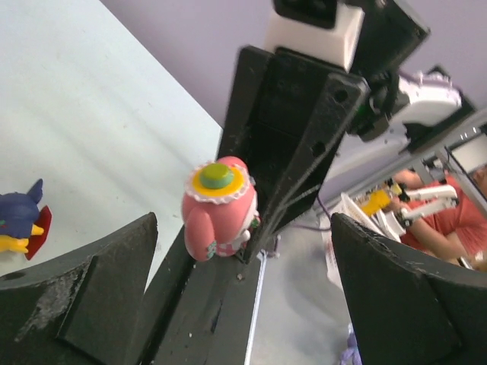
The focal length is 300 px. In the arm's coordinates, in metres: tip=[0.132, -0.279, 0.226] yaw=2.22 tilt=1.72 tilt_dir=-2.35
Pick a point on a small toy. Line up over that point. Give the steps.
Small toy: at (24, 226)
Where the gripper would land: (242, 220)
Gap right in the image ≈ -0.077 m
Gap up in the image ≈ 0.065 m (measured in the arm's xy plane; from this camera angle, the point appears below the landing spot)
Image right, in the arm's axes = (cos(yaw), sin(yaw)) = (cos(2.22), sin(2.22)) = (-0.605, 0.797)
Image up, in the arm's axes = (-sin(yaw), cos(yaw)) = (-0.797, -0.605)
Move = gap right · image right + gap up · image up = -0.077 · (-0.605, 0.797) + 0.065 · (-0.797, -0.605) = (-0.005, -0.101) m
Target = tip + move = (0.132, -0.279) + (-0.005, -0.101) = (0.127, -0.380) m
Length of the move = √((-0.005)² + (-0.101)²) = 0.101 m
Already lined up (within 0.02 m)? 0.101 ≥ 0.02, so no
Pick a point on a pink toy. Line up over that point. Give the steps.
Pink toy: at (221, 214)
Where the gripper would land: (242, 220)
Gap right in the image ≈ -0.013 m
Gap up in the image ≈ -0.004 m
Image right, in the arm's axes = (cos(yaw), sin(yaw)) = (cos(2.22), sin(2.22)) = (-0.605, 0.797)
Image up, in the arm's axes = (-sin(yaw), cos(yaw)) = (-0.797, -0.605)
Move = gap right · image right + gap up · image up = -0.013 · (-0.605, 0.797) + (-0.004) · (-0.797, -0.605) = (0.011, -0.008) m
Target = tip + move = (0.132, -0.279) + (0.011, -0.008) = (0.143, -0.287) m
Length of the move = √(0.011² + (-0.008)²) = 0.014 m
Already lined up (within 0.02 m)? 0.014 < 0.02, so yes
